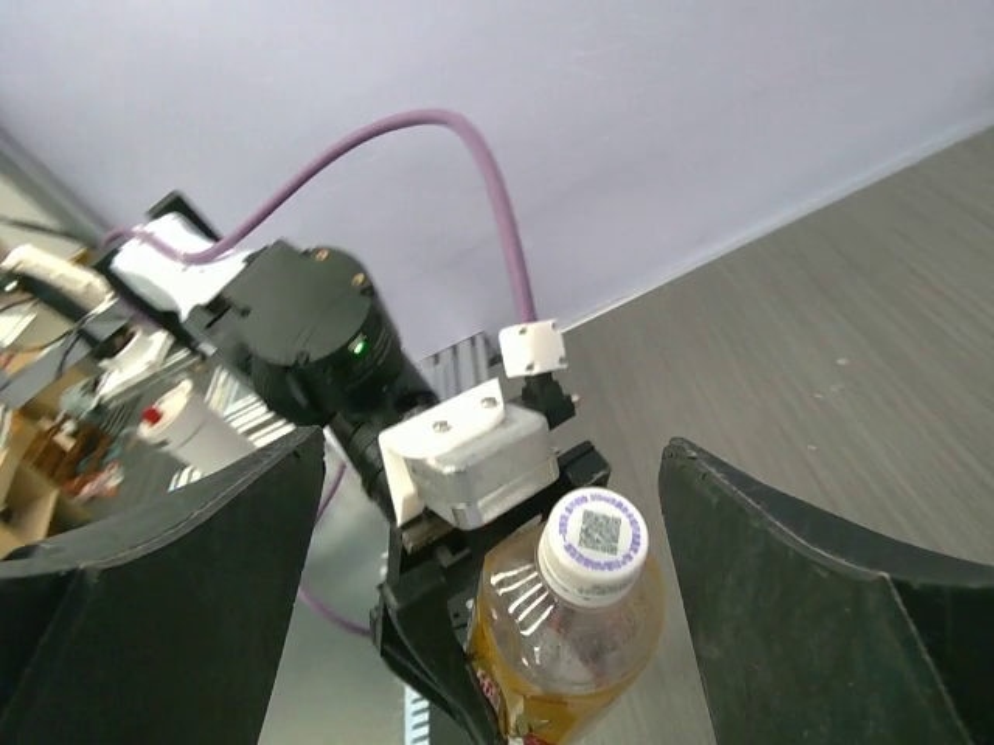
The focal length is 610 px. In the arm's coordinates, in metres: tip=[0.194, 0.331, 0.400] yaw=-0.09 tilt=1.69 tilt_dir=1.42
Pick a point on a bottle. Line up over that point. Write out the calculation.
Bottle: pixel (567, 612)
Where the gripper would land: (552, 529)
Gap right in the image ~ -0.007 m (measured in the arm's xy plane; from this camera angle, the point appears right of the landing spot)
Gap up in the image ~ -0.012 m
Image right, in the arm's axes = (cos(yaw), sin(yaw)) = (cos(-0.09), sin(-0.09)) = (0.996, -0.090)
Image up, in the arm's axes = (-sin(yaw), cos(yaw)) = (0.090, 0.996)
Move = gap right * image right + gap up * image up = -0.007 * (0.996, -0.090) + (-0.012) * (0.090, 0.996) = (-0.008, -0.011) m
Goal = tip + move = (0.194, 0.331) + (-0.008, -0.011) = (0.186, 0.320) m
Distance to move = sqrt((-0.008)**2 + (-0.011)**2) = 0.014 m
Lined up before moving (within 0.02 m)? 0.014 < 0.02, so yes
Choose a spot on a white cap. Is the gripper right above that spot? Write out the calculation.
White cap: pixel (595, 534)
Where the gripper would land: (552, 529)
Gap right in the image ~ 0.010 m
Gap up in the image ~ -0.002 m
Image right, in the arm's axes = (cos(yaw), sin(yaw)) = (cos(-0.09), sin(-0.09)) = (0.996, -0.090)
Image up, in the arm's axes = (-sin(yaw), cos(yaw)) = (0.090, 0.996)
Move = gap right * image right + gap up * image up = 0.010 * (0.996, -0.090) + (-0.002) * (0.090, 0.996) = (0.010, -0.003) m
Goal = tip + move = (0.194, 0.331) + (0.010, -0.003) = (0.204, 0.328) m
Distance to move = sqrt(0.010**2 + (-0.003)**2) = 0.010 m
Lined up (within 0.02 m)? 0.010 < 0.02, so yes
